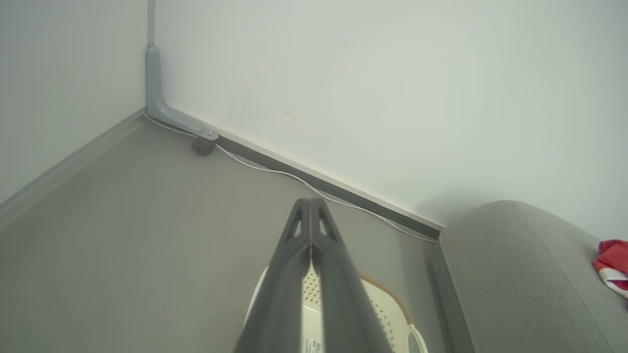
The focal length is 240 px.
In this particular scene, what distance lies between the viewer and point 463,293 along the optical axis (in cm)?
57.6

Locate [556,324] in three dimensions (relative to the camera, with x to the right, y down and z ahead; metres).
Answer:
(0.419, 0.242, 0.388)

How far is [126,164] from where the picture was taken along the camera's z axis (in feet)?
1.971

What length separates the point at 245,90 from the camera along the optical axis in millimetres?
656

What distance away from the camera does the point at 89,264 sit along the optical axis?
42.4 centimetres

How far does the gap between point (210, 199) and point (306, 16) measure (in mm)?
500

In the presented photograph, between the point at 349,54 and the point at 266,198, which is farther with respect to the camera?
the point at 266,198

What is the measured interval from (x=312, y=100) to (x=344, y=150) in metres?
0.180

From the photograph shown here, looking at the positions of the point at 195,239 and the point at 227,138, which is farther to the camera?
the point at 227,138

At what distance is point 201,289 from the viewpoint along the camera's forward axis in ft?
1.555

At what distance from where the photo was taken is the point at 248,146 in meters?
0.763

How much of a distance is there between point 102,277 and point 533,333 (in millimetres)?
797

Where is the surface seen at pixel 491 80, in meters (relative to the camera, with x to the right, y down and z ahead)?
(0.415, -0.250, 0.548)

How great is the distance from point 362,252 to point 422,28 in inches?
23.21

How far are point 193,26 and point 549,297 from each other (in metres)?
0.954

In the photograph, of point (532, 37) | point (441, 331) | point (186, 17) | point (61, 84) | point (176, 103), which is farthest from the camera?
point (176, 103)

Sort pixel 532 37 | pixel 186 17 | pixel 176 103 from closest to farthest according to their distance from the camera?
pixel 532 37, pixel 186 17, pixel 176 103

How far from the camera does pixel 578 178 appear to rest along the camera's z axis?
2.202 ft

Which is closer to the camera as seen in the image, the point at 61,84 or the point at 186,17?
the point at 61,84

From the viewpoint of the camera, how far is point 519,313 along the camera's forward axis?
0.445m

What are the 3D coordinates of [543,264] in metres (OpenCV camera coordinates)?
(0.458, 0.157, 0.459)

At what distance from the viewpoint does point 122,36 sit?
482 mm

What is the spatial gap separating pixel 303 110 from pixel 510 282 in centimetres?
63.6
